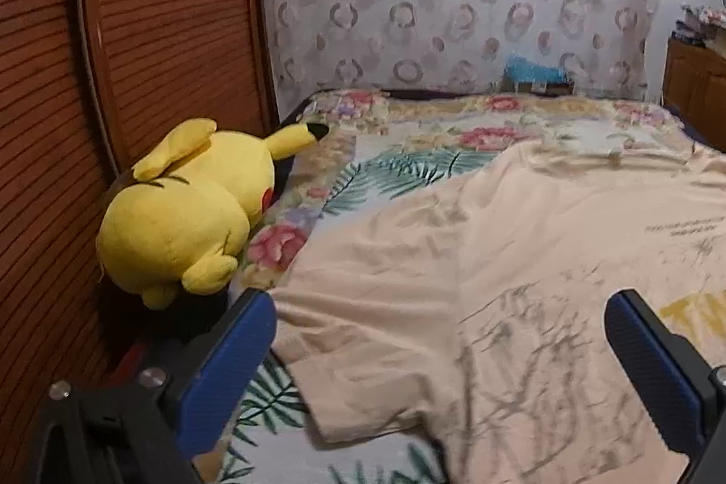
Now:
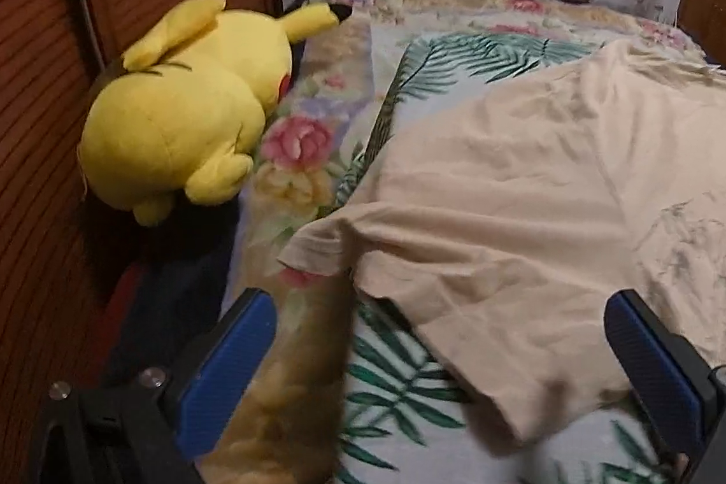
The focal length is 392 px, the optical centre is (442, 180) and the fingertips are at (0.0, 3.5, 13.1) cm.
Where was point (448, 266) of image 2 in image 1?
[309, 328]
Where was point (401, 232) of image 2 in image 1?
[290, 307]
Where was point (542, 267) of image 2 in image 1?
[373, 332]
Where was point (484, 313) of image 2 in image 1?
[327, 358]
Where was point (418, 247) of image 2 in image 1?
[295, 316]
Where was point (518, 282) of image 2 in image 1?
[352, 340]
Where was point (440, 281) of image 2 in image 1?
[301, 337]
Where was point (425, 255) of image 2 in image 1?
[300, 321]
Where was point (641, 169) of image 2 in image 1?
[498, 259]
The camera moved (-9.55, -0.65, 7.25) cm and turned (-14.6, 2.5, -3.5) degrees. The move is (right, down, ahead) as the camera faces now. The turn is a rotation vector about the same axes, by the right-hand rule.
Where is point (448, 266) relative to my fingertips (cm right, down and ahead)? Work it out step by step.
Same point in image 1: (309, 328)
Lens distortion: too large to triangulate
Depth by eye: about 15.4 cm
Right of the camera = (x - centre x) * depth / focal length = (448 - 442) * 15.4 / 392 = 0.2 cm
Down from the camera = (y - centre y) * depth / focal length = (266 - 180) * 15.4 / 392 = 3.4 cm
Offset = (right, down, depth) - fingertips = (0.2, 3.4, 15.4) - (0.0, 3.5, 13.1) = (0.2, -0.1, 2.3) cm
Is that point where the fingertips would close? no
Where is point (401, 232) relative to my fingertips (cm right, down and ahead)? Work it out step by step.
Same point in image 1: (290, 307)
Lens distortion: too large to triangulate
Depth by eye: about 16.8 cm
Right of the camera = (x - centre x) * depth / focal length = (401 - 442) * 16.8 / 392 = -1.8 cm
Down from the camera = (y - centre y) * depth / focal length = (232 - 180) * 16.8 / 392 = 2.2 cm
Offset = (right, down, depth) - fingertips = (-1.8, 2.2, 16.8) - (0.0, 3.5, 13.1) = (-1.8, -1.3, 3.7) cm
Is that point where the fingertips would close? no
